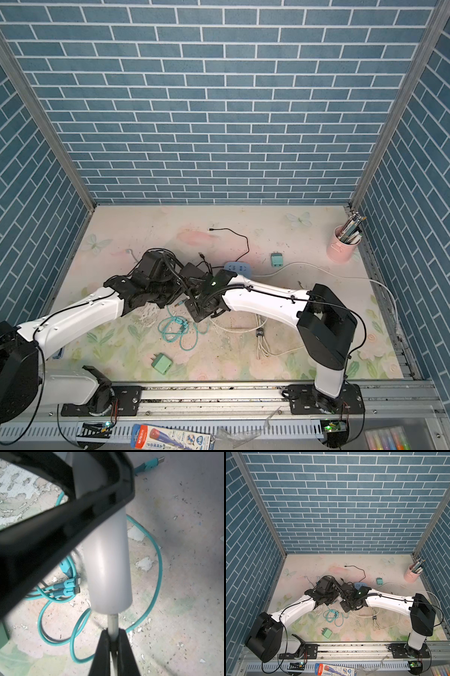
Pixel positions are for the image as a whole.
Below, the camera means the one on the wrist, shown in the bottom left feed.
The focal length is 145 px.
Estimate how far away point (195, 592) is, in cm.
16.9
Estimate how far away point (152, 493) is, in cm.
16.7
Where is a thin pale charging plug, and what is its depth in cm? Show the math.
Pixel: (112, 623)
Endpoints: (112, 614), (113, 641)
Span in pixels = √((113 − 112)² + (641 − 614)²) = 27 px
Actual span ≈ 1.5 cm
Depth = focal length × actual span / span in pixels = 145 × 1.5 / 27 = 8.1 cm
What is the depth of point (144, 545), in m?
0.171
